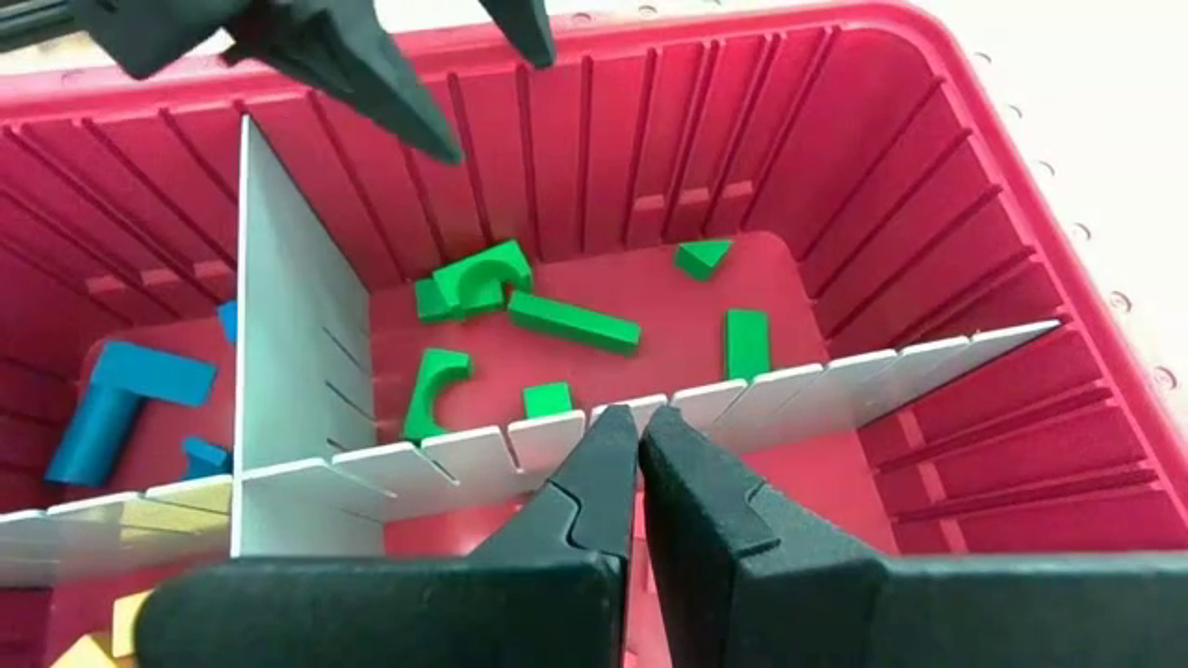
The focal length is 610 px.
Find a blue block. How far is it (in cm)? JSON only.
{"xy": [162, 377], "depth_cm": 31.7}
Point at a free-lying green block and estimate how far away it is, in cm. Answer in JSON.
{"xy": [546, 398], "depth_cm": 34.5}
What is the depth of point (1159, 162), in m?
0.468
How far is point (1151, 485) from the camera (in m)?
0.193
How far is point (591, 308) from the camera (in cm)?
38.8
